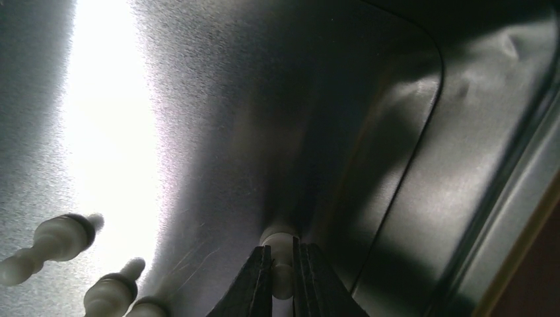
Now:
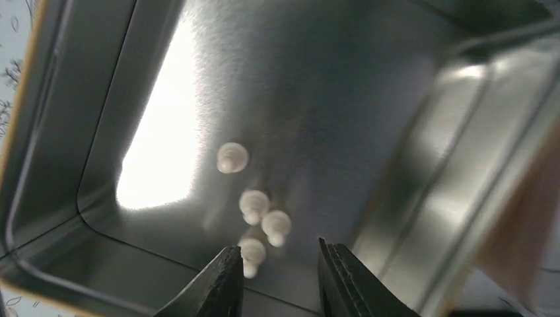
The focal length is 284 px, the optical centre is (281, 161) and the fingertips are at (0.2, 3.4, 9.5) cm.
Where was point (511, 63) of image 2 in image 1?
[461, 69]
